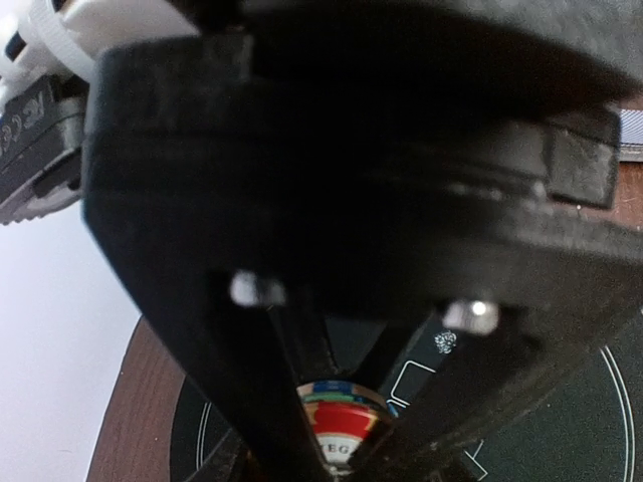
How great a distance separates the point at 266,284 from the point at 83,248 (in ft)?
1.518

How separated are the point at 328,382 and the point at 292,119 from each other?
0.261 ft

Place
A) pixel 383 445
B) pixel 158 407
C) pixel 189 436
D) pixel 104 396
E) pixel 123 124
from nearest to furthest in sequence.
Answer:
pixel 123 124
pixel 383 445
pixel 189 436
pixel 158 407
pixel 104 396

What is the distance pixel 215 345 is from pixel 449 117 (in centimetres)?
3.8

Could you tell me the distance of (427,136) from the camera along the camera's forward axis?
3.0 centimetres

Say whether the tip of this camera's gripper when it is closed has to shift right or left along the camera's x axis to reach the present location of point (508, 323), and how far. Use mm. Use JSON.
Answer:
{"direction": "right", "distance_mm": 21}

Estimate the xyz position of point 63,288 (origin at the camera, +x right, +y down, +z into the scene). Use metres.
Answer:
(-0.349, 0.049, 0.345)

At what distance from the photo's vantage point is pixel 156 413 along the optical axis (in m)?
0.344

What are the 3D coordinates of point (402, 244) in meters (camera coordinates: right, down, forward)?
(0.007, -0.001, 0.032)

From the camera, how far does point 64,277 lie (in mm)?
346

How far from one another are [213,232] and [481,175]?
0.090 ft

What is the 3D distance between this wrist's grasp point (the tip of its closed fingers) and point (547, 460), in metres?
0.202

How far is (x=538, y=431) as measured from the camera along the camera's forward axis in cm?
19.2

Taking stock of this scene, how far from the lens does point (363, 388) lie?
0.298ft

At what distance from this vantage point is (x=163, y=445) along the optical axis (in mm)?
318

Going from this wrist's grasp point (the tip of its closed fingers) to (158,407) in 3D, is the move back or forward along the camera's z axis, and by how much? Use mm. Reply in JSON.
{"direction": "forward", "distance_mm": 254}

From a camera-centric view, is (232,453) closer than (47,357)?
Yes

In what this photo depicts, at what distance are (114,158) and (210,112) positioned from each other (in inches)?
0.48

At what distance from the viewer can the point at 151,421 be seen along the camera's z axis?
1.119ft

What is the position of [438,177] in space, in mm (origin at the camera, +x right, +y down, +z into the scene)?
(10, -7, 31)

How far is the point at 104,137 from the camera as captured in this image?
3.0 cm

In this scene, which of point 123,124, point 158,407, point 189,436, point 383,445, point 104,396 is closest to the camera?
point 123,124

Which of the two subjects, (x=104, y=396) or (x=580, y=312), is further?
(x=104, y=396)

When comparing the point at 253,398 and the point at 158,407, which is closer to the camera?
the point at 253,398

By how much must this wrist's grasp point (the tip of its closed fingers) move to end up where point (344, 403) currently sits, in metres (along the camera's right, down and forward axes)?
(0.002, -0.013, -0.011)

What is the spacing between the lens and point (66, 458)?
12.93 inches
